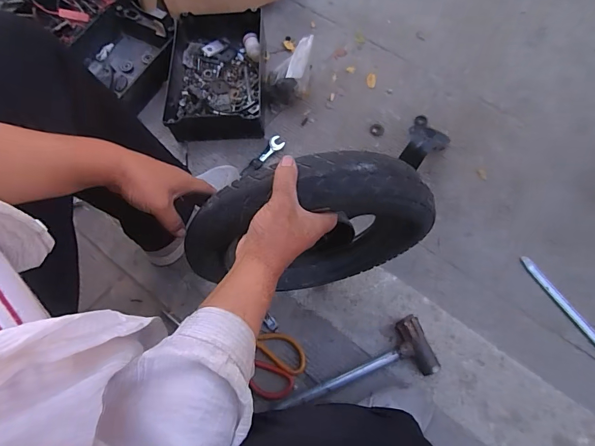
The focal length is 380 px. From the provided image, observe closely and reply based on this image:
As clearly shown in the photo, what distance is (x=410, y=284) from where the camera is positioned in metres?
0.732

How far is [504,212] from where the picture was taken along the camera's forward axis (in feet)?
2.592

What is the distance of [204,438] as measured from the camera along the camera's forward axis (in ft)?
0.850

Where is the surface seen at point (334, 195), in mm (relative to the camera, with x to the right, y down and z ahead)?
(40, -29, 409)

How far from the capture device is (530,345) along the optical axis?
26.97 inches

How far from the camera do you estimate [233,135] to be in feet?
2.870

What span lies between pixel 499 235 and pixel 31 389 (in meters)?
0.793

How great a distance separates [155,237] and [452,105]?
728 millimetres

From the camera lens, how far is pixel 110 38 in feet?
3.329

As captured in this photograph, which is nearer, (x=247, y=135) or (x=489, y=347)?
(x=489, y=347)

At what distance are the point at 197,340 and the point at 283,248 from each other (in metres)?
0.116

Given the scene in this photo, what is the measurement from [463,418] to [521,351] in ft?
0.526

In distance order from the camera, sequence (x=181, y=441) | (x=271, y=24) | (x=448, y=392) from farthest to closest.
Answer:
(x=271, y=24) → (x=448, y=392) → (x=181, y=441)

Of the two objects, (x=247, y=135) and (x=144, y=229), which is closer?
(x=144, y=229)

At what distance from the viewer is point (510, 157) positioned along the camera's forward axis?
849 mm

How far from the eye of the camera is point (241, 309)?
325 millimetres

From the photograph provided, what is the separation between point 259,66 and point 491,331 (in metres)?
0.789

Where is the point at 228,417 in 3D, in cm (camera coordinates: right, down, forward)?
(-5.1, 14.4, 28.1)

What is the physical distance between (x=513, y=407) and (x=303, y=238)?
524 mm

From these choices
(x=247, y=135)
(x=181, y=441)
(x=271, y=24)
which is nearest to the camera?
(x=181, y=441)

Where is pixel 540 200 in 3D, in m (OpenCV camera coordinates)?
(0.508, -0.046, 0.796)

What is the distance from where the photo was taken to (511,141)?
0.865m

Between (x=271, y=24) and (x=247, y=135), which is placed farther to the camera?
(x=271, y=24)
